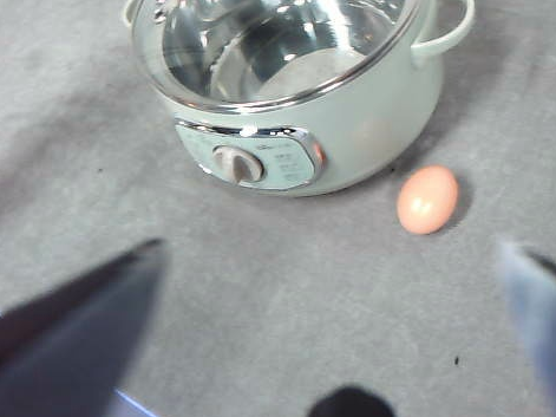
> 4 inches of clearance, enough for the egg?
Yes.
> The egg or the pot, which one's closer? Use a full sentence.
Comparing the pot with the egg, the nearer to the camera is the egg.
